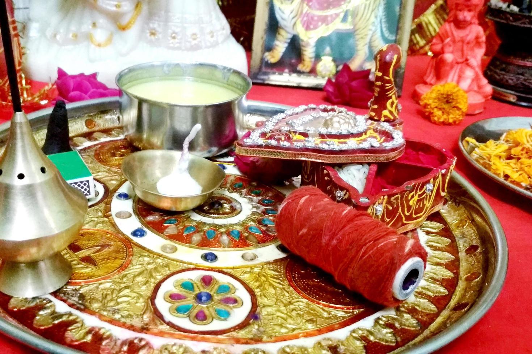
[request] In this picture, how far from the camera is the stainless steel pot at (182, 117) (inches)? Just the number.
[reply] 15.6
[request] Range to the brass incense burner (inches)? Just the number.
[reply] 11.1
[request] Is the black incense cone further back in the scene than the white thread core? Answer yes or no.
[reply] yes
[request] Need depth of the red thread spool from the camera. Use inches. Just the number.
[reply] 11.9
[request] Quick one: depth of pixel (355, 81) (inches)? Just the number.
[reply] 20.9
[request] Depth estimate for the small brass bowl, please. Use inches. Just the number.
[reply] 15.3
